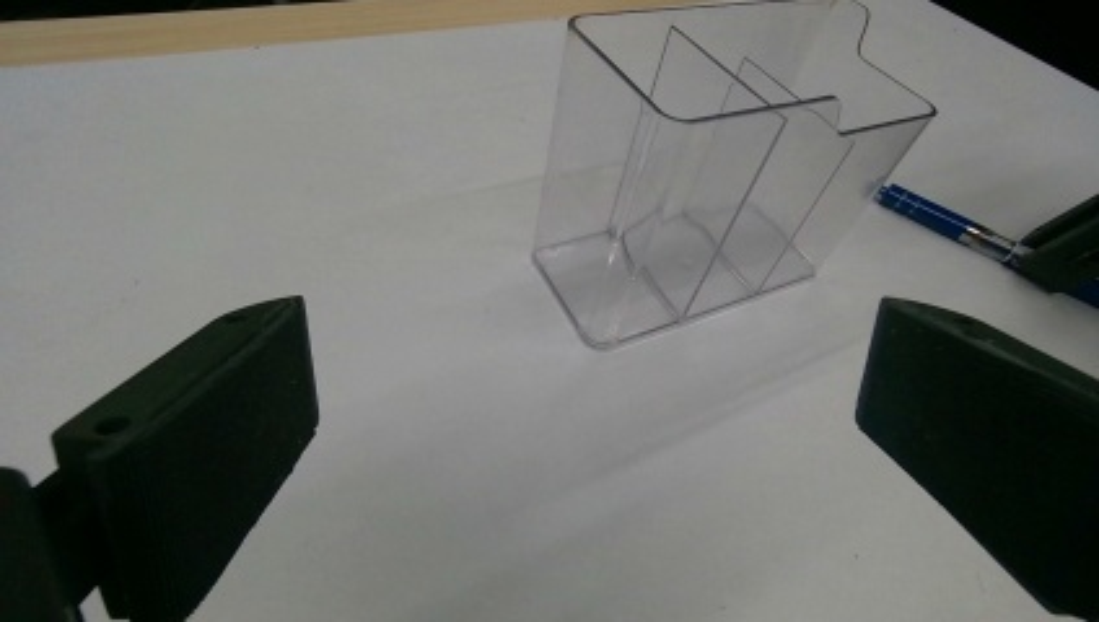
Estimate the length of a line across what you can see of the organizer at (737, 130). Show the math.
Real size: about 13.4 cm
Edge pixels: (546, 185), (903, 154)
Apparent size = sqrt((903 - 546)^2 + (185 - 154)^2) = 358 px
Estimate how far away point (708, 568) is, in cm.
17.4
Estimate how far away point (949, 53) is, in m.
0.459
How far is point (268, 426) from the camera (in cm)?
7.8
